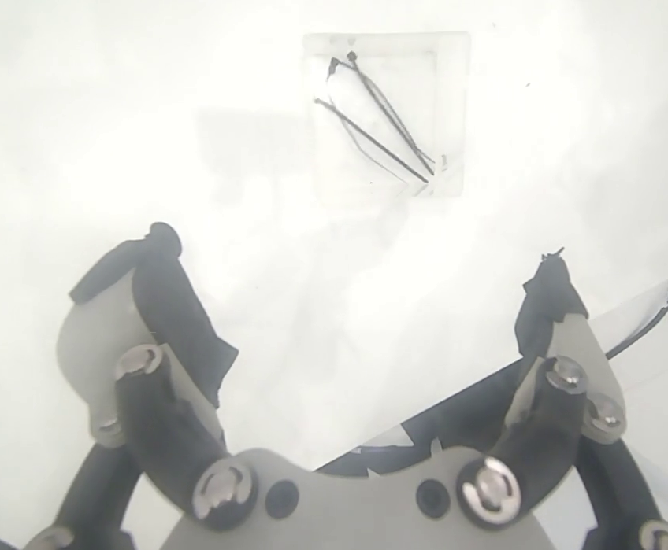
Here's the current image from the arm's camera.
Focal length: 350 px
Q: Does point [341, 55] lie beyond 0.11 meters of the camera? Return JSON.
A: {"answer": true}
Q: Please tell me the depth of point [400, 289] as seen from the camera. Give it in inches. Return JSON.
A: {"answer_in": 11.2}
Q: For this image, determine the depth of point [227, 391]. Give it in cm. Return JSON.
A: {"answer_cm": 30.9}
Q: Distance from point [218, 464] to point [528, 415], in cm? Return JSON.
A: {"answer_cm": 6.3}
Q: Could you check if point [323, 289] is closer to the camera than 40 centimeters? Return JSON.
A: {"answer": true}
